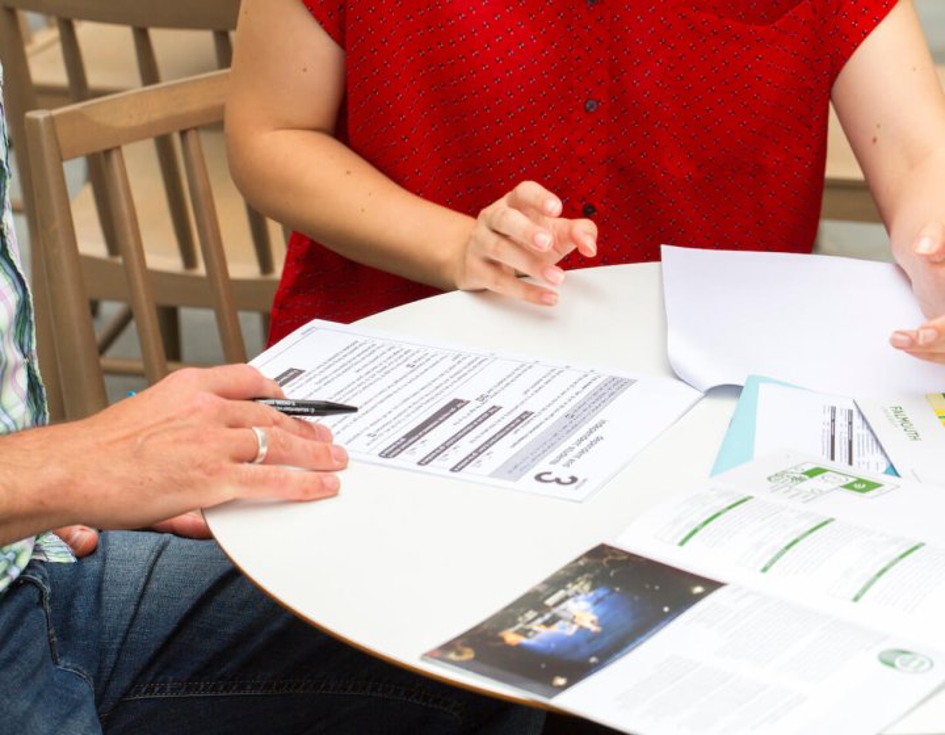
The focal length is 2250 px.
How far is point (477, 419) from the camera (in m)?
1.467
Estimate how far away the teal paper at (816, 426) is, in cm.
142.5
